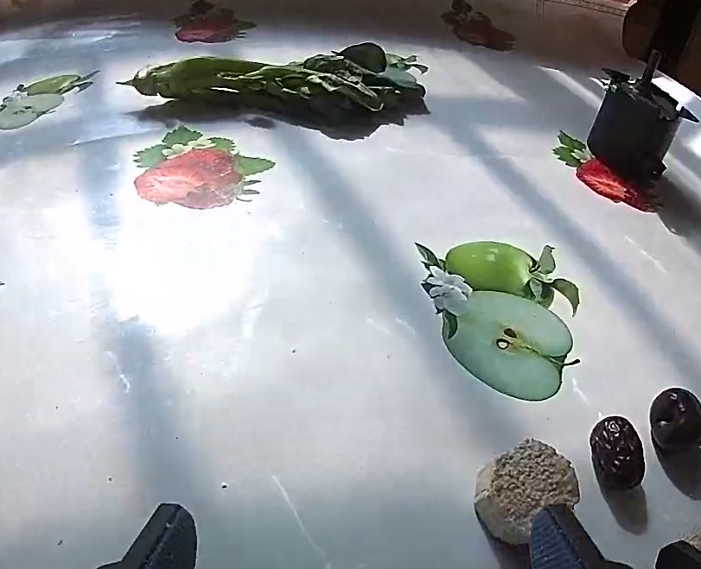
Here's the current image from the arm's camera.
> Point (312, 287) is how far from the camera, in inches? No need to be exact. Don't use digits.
nine inches
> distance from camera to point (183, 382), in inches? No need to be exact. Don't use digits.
seven inches
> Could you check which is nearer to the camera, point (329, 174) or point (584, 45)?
point (329, 174)
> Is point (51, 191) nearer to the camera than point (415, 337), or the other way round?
point (415, 337)
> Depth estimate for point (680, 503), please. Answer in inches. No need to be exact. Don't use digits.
six inches
